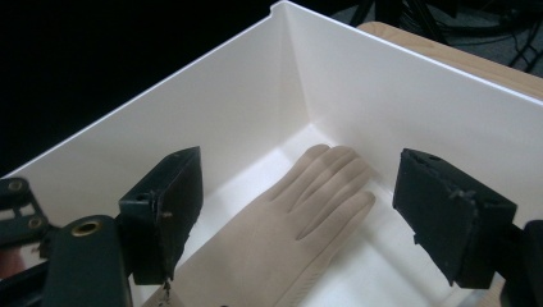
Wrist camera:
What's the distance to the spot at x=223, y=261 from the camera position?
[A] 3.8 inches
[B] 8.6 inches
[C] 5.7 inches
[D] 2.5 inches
B
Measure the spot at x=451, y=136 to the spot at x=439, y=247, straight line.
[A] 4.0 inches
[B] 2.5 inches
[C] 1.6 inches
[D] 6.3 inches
A
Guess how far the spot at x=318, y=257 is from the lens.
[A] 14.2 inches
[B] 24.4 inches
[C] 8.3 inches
C
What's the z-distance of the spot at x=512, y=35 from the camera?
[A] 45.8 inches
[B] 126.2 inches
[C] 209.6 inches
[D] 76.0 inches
A
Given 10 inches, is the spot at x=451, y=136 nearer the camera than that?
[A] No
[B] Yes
B
